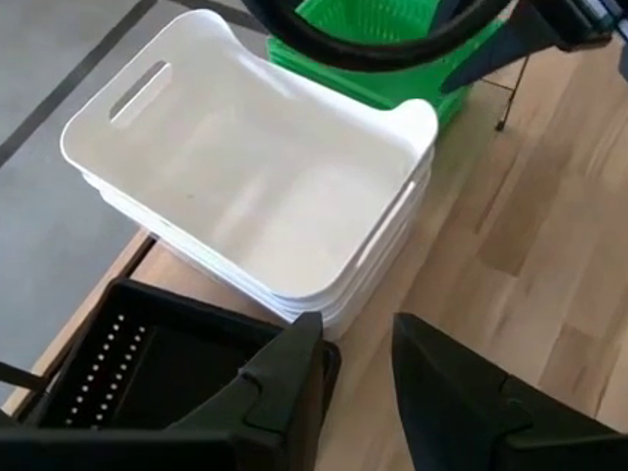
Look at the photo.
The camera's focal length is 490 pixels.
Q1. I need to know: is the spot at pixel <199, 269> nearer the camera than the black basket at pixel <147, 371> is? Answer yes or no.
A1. No

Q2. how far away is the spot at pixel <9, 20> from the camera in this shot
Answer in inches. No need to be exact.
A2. The spot at pixel <9, 20> sits 78 in from the camera.

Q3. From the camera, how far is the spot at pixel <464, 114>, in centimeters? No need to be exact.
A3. The depth of the spot at pixel <464, 114> is 48 cm.

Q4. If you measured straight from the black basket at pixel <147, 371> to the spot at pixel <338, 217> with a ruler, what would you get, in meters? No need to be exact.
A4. The black basket at pixel <147, 371> and the spot at pixel <338, 217> are 0.19 m apart.

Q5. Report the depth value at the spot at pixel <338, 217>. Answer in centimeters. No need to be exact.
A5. Measured from the camera, the spot at pixel <338, 217> is 39 cm away.

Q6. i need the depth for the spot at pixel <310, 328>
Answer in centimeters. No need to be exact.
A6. The spot at pixel <310, 328> sits 9 cm from the camera.

